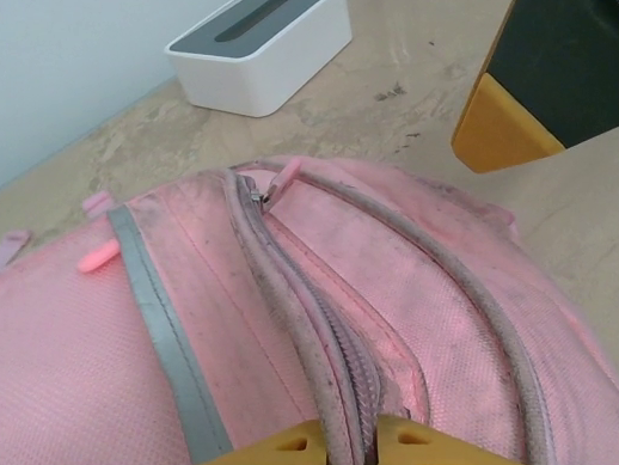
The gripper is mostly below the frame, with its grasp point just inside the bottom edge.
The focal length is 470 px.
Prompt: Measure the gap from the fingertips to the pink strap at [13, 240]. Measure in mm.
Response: 433

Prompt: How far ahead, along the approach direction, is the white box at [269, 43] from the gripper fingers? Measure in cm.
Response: 41.0

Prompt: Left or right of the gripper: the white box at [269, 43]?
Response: left

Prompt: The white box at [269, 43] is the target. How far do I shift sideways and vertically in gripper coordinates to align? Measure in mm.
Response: left by 79, up by 70

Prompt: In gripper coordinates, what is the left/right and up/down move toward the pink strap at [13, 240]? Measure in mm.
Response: left by 298, down by 84

